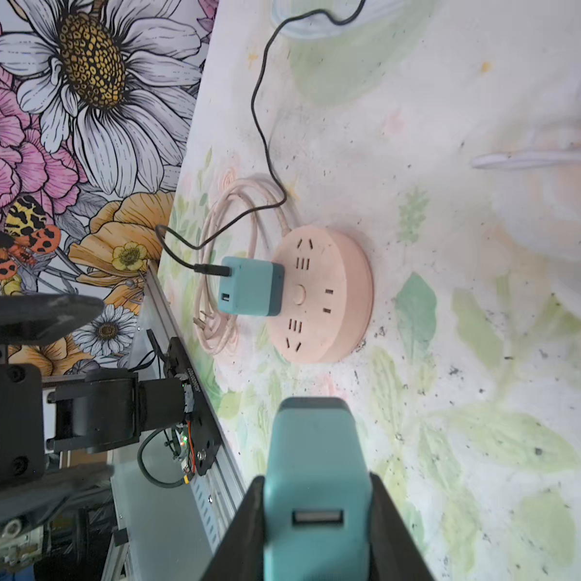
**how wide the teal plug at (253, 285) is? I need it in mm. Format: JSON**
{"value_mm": 49}

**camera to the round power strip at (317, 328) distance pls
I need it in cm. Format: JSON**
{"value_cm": 23.6}

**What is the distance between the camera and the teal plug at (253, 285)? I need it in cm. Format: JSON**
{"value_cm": 24.9}

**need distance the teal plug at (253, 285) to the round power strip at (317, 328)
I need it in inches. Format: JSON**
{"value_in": 2.3}

